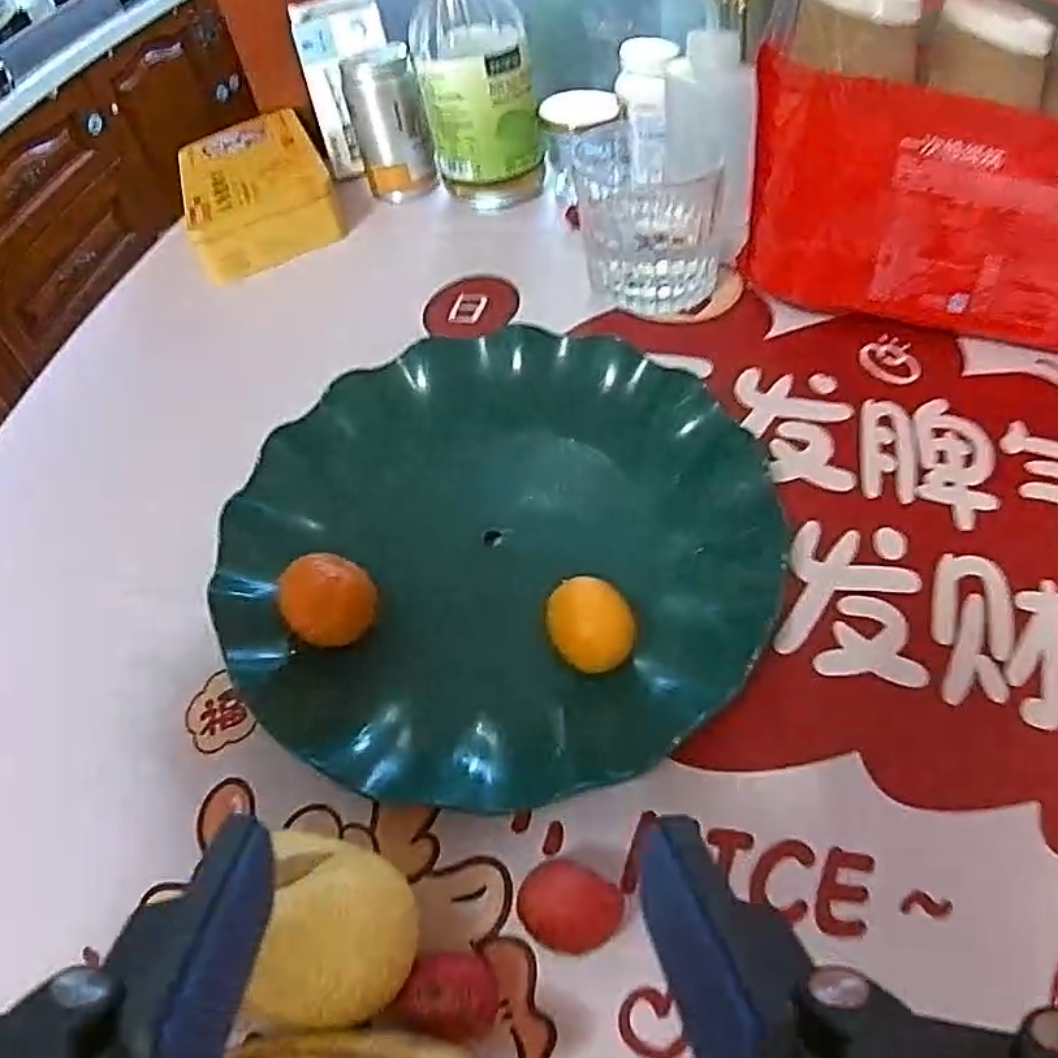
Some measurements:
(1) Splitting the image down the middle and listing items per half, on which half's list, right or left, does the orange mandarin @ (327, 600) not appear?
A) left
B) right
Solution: B) right
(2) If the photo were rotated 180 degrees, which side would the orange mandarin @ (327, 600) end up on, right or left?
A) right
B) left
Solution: A) right
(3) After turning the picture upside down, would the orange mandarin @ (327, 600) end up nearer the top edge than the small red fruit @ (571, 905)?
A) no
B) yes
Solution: A) no
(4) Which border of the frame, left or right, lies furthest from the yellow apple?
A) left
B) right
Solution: B) right
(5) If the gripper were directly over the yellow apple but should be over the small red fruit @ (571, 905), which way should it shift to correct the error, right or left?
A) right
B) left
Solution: A) right
